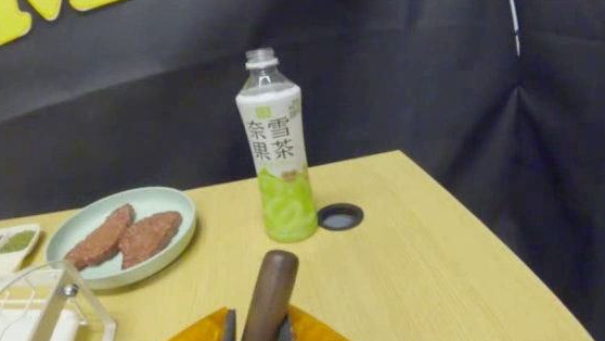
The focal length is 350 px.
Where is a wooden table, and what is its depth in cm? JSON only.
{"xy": [454, 297], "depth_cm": 23.5}
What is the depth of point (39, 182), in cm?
60.9
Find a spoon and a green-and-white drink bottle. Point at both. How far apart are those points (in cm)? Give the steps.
Spoon: pixel (272, 286), depth: about 12.2 cm
Green-and-white drink bottle: pixel (279, 155), depth: about 31.4 cm
Offset across the image: about 6.8 cm
Depth offset = 31.4 - 12.2 = 19.2 cm
Straight-line distance = sqrt(offset across the image^2 + depth offset^2) = sqrt(6.8^2 + 19.2^2) = 20.4 cm
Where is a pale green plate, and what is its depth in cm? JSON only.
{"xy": [75, 237], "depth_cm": 43.6}
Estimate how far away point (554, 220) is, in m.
0.547
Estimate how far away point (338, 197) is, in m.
0.430
